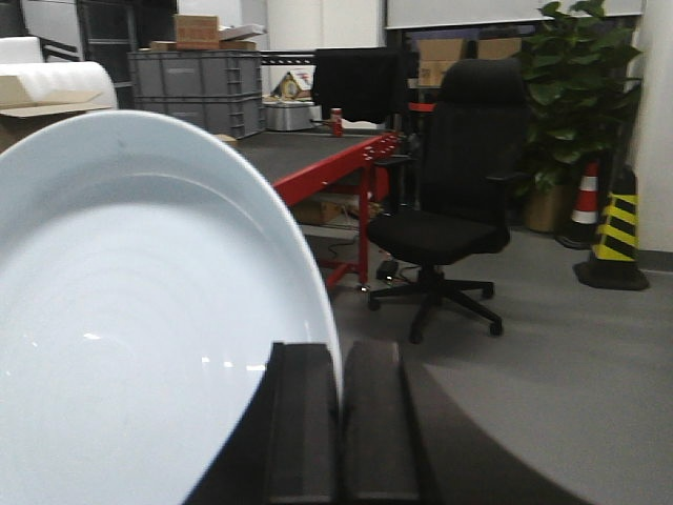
Question: Depth to the spot at pixel column 441, row 170, please. In m, please. Format: JSON
Answer: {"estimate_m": 2.30}

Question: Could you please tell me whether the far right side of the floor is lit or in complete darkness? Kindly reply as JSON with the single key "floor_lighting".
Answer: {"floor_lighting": "lit"}

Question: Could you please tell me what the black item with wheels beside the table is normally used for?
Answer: Sitting on

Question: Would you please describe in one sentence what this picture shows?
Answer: A smooth white rounded object, which looks like a plate or dish, is held close to the camera by dark gripper fingers in a workshop-like room with a red-framed table, a black office chair, storage crates, a leafy plant and safety cones.

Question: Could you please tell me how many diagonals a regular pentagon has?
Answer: Five diagonals

Question: For this image, determine the depth of the white plate at column 138, row 317. In m, please. Format: JSON
Answer: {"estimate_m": 0.17}

